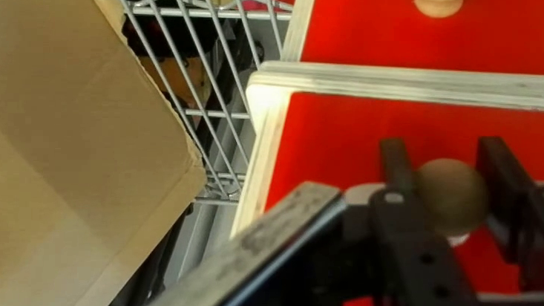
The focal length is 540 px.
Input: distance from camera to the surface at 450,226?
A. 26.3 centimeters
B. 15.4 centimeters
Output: B
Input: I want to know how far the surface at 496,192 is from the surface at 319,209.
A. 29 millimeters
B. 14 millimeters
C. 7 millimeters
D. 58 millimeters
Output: D
